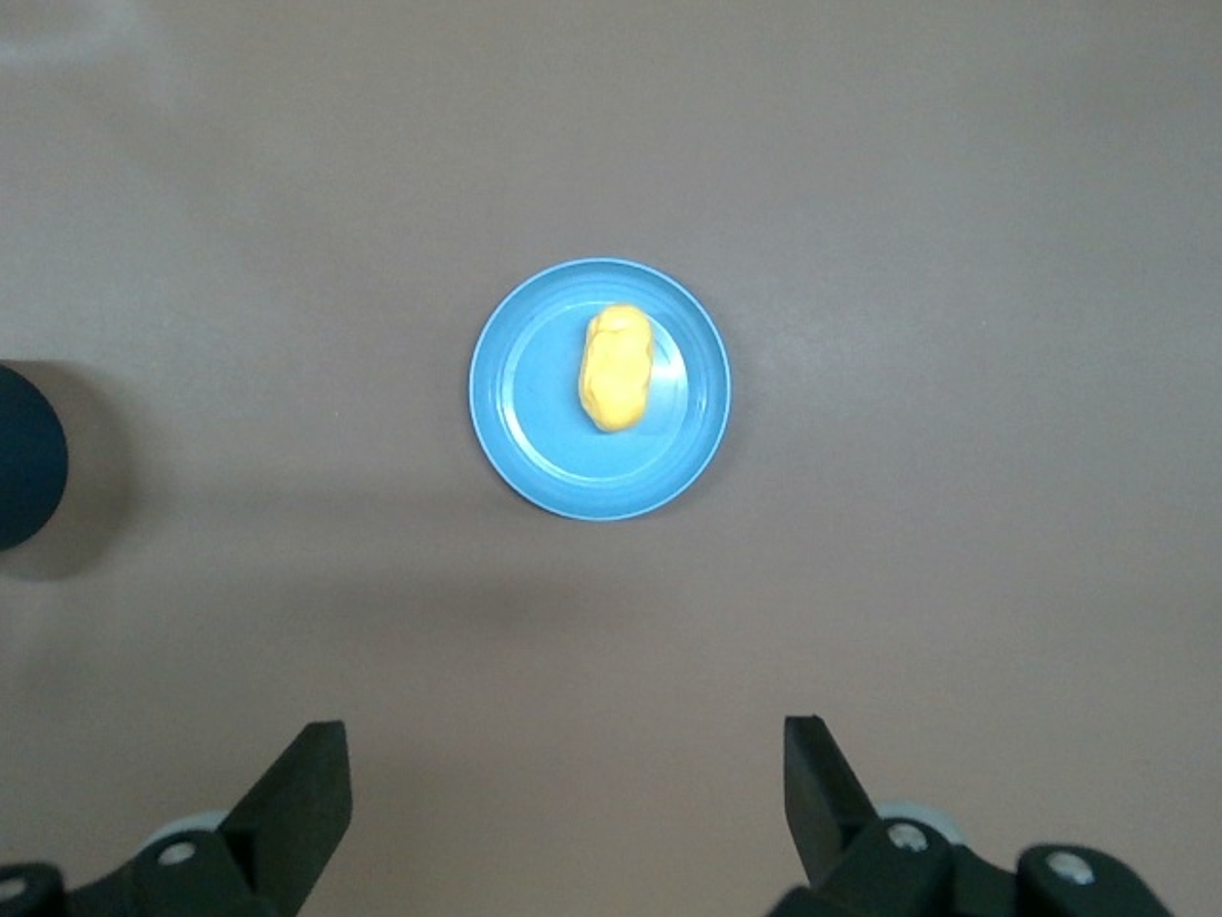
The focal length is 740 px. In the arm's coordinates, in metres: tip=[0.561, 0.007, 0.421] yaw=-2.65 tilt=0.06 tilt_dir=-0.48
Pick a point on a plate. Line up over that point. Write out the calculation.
Plate: pixel (575, 469)
Going straight down, the gripper lands at: (615, 504)
Offset right in the picture ≈ -0.032 m
Offset up in the picture ≈ 0.026 m
Picture right, in the arm's axes = (cos(yaw), sin(yaw)) = (cos(-2.65), sin(-2.65)) = (-0.882, -0.472)
Picture up, in the arm's axes = (-sin(yaw), cos(yaw)) = (0.472, -0.882)
Move = offset right × picture right + offset up × picture up = -0.032 × (-0.882, -0.472) + 0.026 × (0.472, -0.882) = (0.040, -0.008) m
Target = tip + move = (0.561, 0.007) + (0.040, -0.008) = (0.601, -0.001) m
Distance to move = √(0.040² + (-0.008)²) = 0.041 m
Already lined up (within 0.02 m)? 0.041 ≥ 0.02, so no
